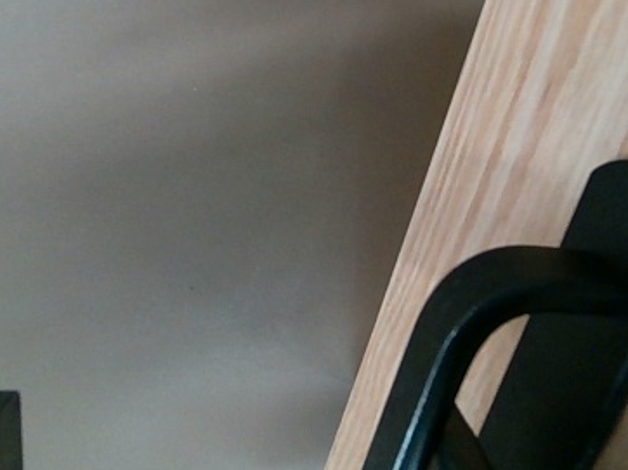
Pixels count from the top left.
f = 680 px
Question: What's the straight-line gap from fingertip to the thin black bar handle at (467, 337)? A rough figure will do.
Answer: Roughly 6 cm.

